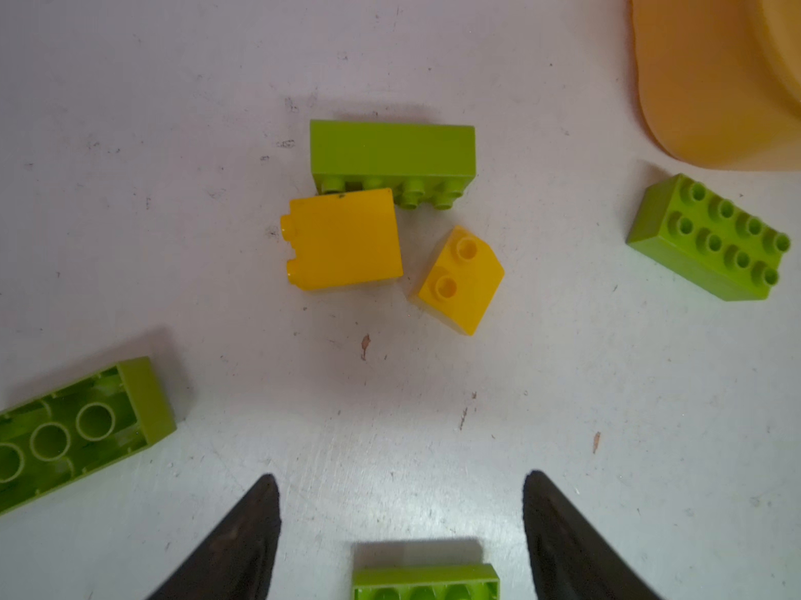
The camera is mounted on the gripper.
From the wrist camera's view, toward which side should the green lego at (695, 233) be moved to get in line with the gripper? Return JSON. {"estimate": "left"}
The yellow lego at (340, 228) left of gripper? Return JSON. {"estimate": true}
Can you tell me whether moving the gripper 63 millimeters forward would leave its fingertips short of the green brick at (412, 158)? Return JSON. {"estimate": true}
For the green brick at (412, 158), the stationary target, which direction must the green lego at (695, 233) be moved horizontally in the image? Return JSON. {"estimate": "left"}
